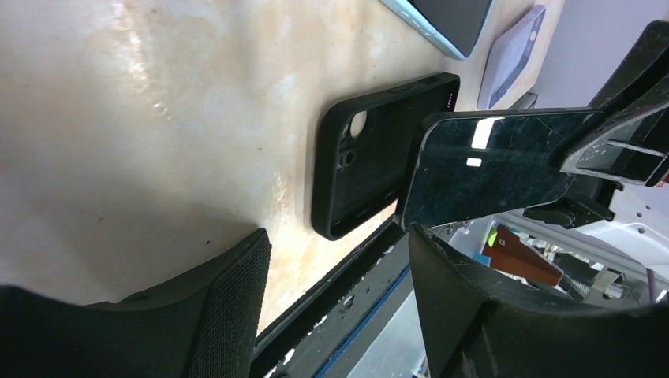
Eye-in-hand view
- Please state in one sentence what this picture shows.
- The picture shows a gripper holding a dark phone next to an empty black phone case on a pale, glossy surface.
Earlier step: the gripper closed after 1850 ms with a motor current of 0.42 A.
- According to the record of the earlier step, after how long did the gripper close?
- 1850 ms
- What's the range from the camera to the spot at (498, 58) (millimetres)? Return JSON.
- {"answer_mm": 331}
- How much distance separates the camera from the spot at (508, 253) (millimetres)? Return JSON.
- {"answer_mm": 962}
- Between the spot at (508, 253) and the spot at (229, 242), how far is it (millimetres)? Return JSON.
- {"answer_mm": 991}
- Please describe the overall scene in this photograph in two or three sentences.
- A black phone case lies open side up on a pale, glossy, mottled surface, while a phone with a dark, reflective face is held beside it by a gripper at the right. A dark-faced item with a light blue edge and a pale lavender item lie towards the top. Black gripper fingers are visible along the bottom edge, and assorted items can be seen beyond the surface at the lower right.
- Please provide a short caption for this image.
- Phone held beside an empty black case
